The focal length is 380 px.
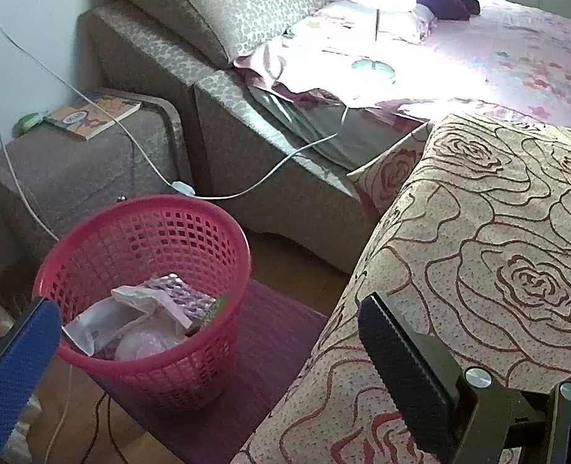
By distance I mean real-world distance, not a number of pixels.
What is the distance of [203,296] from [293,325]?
0.412 feet

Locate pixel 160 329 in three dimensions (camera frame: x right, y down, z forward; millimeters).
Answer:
(-110, 91, 329)

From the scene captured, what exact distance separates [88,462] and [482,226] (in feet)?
2.761

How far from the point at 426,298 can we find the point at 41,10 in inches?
44.21

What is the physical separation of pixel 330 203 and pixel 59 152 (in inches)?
25.00

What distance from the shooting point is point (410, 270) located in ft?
0.762

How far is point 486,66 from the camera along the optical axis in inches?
34.54

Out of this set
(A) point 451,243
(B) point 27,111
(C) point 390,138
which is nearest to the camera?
(A) point 451,243

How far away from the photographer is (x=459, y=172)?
0.300m

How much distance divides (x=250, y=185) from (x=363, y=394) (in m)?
0.816

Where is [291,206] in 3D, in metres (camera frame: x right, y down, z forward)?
(0.015, -0.061, 0.935)

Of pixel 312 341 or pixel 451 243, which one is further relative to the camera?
pixel 312 341

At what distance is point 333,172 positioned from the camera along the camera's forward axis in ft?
2.751

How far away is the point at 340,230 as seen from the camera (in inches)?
35.25

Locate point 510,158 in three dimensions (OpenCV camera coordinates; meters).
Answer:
(0.219, -0.062, 0.316)

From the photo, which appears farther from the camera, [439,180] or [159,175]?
[159,175]

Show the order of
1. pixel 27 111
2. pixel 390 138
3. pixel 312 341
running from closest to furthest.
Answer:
pixel 312 341 → pixel 390 138 → pixel 27 111

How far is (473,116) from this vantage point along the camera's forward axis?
0.369m

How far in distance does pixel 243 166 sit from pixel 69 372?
68.4 centimetres

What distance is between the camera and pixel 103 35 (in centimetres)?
88.4

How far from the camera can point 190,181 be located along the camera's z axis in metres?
1.003

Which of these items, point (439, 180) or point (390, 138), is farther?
point (390, 138)

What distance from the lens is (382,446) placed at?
0.159 metres
